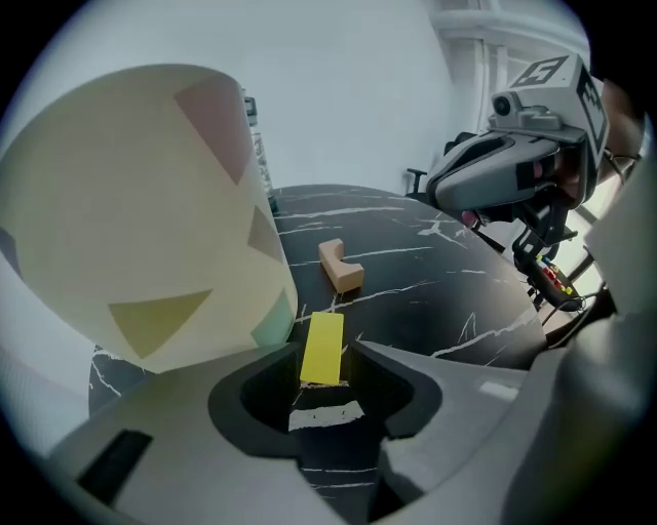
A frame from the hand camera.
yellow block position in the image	(321, 347)
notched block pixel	(341, 266)
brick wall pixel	Not in view.
